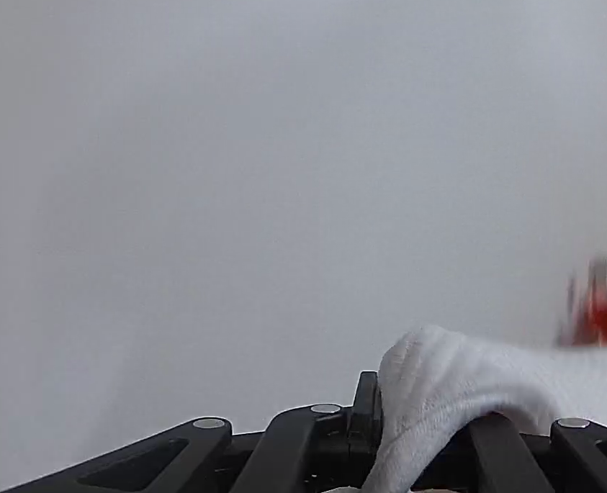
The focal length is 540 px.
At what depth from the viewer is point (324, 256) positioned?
0.609 meters

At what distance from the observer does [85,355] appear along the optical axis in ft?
1.656

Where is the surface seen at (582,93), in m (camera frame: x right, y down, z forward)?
(0.446, -0.255, 0.767)

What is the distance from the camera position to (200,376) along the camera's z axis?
56.9 centimetres

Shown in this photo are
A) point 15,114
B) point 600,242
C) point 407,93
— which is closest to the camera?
point 15,114

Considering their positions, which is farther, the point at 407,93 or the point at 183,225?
the point at 407,93

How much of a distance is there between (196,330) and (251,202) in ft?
0.477

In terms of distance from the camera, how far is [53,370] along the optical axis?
49.2 cm

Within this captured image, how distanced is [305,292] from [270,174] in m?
0.141

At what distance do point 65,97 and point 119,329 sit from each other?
9.09 inches

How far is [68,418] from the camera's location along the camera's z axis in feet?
1.668

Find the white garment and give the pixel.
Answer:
(533, 381)

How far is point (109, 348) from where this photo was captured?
0.516m

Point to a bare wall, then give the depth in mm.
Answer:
[173,70], 492 mm

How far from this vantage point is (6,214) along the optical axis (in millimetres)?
443

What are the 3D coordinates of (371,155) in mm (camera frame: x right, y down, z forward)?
(77, -105, 612)

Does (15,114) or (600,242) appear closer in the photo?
(15,114)

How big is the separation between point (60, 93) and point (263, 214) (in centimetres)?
24.3

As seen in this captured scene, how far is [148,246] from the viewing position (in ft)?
1.690
